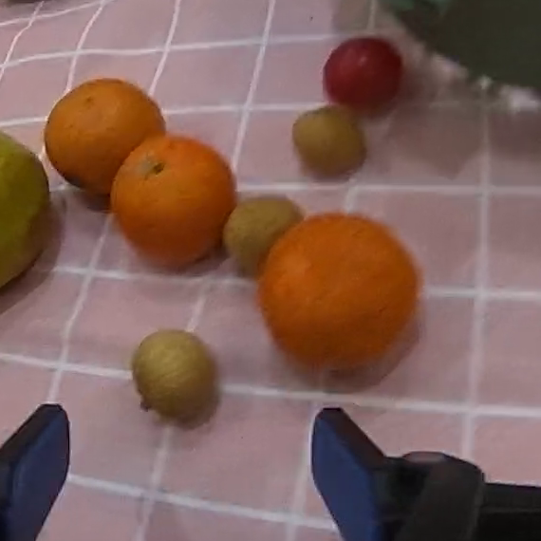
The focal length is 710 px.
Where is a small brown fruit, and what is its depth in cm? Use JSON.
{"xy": [174, 375], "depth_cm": 21.2}
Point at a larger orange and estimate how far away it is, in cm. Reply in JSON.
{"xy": [337, 291], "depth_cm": 18.8}
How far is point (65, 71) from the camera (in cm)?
33.5
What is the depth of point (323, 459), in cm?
12.6
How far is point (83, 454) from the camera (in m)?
0.233
